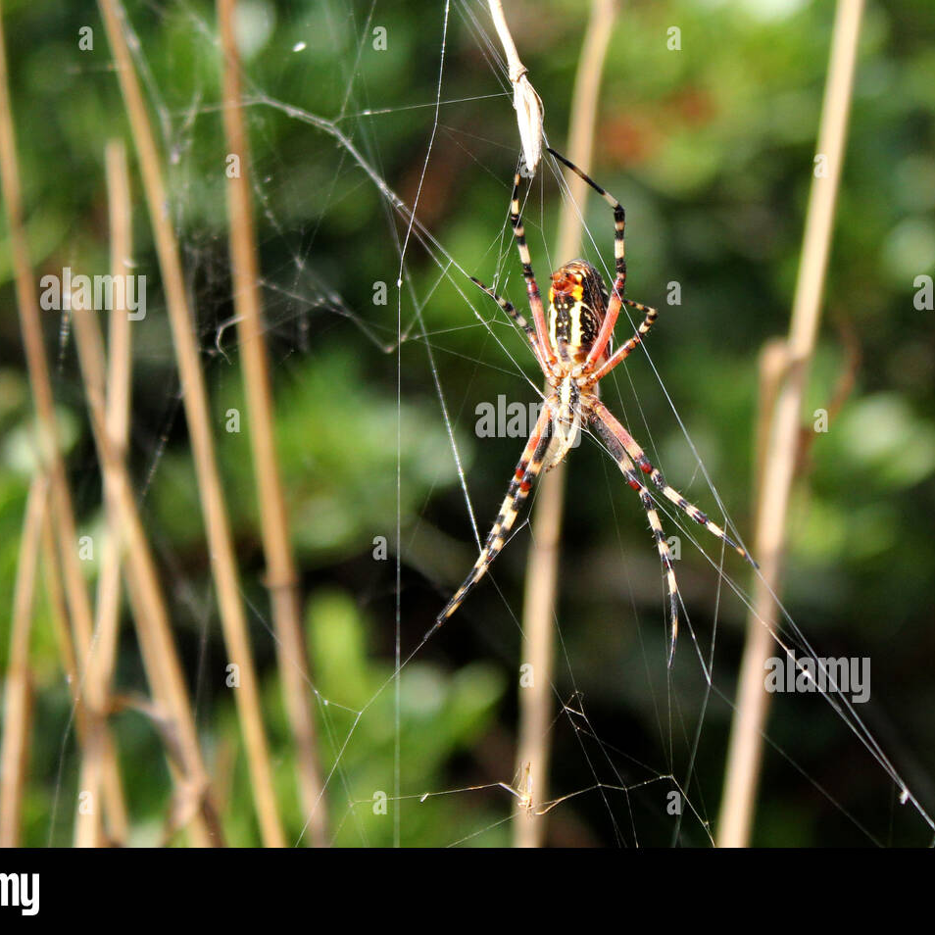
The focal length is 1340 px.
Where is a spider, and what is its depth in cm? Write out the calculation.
Position in the image: (577, 392)
Opposite edges: (554, 152), (668, 664)
Size in pixels = √((668 − 554)² + (664 − 152)²) = 525 px
Physical size ≈ 5.3 cm
Distance from the camera = focal length × physical size ÷ size in pixels = 1340 × 5.3 ÷ 525 = 13.5 cm
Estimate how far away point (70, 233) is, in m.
0.15
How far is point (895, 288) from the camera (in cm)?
17.6
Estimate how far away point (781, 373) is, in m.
0.10
